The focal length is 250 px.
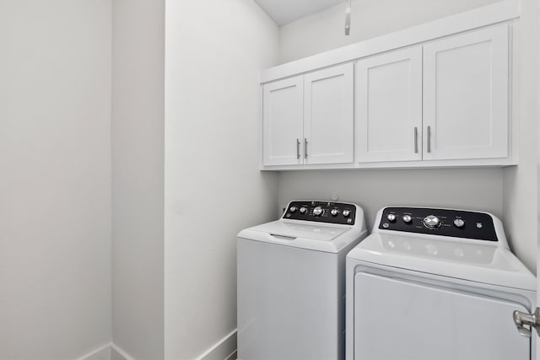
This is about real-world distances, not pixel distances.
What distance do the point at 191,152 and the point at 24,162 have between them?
844 millimetres

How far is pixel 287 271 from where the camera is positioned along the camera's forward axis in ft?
4.59

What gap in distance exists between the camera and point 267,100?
201cm

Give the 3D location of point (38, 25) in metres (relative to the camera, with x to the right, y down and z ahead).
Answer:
(-1.26, -0.84, 1.33)

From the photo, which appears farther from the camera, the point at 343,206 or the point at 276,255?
the point at 343,206

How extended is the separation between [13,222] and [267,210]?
1.59 meters

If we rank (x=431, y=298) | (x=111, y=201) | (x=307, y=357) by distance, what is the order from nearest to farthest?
(x=431, y=298), (x=307, y=357), (x=111, y=201)

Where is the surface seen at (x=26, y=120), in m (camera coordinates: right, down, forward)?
(-1.29, -0.31, 1.30)

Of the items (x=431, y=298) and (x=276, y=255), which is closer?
(x=431, y=298)

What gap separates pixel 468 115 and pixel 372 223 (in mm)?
917

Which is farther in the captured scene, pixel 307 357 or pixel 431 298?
pixel 307 357

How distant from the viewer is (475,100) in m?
1.30

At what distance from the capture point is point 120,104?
160cm

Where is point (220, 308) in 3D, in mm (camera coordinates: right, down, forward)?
(-338, 878, 1677)

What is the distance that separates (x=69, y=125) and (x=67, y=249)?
744 millimetres

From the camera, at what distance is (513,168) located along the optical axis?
1265 millimetres

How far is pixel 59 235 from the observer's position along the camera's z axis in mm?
1426

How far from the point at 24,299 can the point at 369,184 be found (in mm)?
2239

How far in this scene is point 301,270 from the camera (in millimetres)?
1353

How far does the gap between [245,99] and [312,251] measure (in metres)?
1.24

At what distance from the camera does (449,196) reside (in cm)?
161

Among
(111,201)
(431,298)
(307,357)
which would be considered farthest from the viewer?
(111,201)

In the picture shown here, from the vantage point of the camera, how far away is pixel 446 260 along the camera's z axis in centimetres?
109
